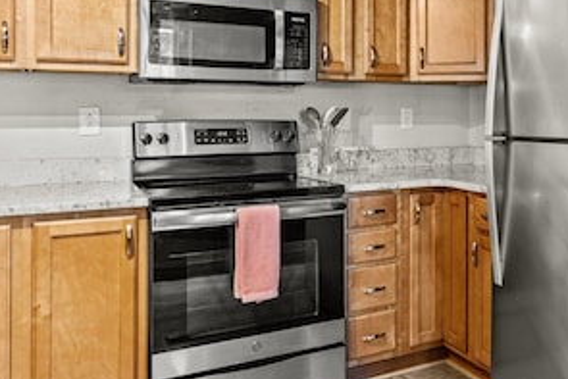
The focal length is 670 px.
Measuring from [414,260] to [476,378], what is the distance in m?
0.62

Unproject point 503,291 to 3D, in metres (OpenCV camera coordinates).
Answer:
(0.85, 0.40, 2.54)

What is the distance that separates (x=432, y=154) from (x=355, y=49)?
0.93m

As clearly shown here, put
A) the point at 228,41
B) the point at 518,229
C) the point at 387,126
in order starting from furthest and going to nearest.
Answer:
the point at 387,126, the point at 228,41, the point at 518,229

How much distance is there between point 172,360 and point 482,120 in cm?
221

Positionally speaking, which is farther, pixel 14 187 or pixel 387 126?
pixel 387 126

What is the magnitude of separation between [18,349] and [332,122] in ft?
5.47

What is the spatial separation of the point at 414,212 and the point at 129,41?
1492 millimetres

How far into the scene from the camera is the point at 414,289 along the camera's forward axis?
3.26 meters

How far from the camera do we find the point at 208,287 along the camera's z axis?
9.12 ft

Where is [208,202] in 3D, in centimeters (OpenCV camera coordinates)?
(-27, 4, 271)

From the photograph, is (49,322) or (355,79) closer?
(49,322)

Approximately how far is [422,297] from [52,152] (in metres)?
1.81

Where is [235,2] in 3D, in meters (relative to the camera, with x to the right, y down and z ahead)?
(-0.21, -0.83, 2.97)

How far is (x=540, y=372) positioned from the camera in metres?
2.35

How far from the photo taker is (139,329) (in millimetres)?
2738

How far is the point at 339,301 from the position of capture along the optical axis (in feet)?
9.88

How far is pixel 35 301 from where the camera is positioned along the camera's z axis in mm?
2612

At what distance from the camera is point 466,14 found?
3343 millimetres

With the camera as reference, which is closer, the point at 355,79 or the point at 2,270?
the point at 2,270

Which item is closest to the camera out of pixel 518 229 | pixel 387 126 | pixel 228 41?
pixel 518 229

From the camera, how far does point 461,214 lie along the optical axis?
3130mm

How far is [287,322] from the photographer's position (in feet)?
9.59
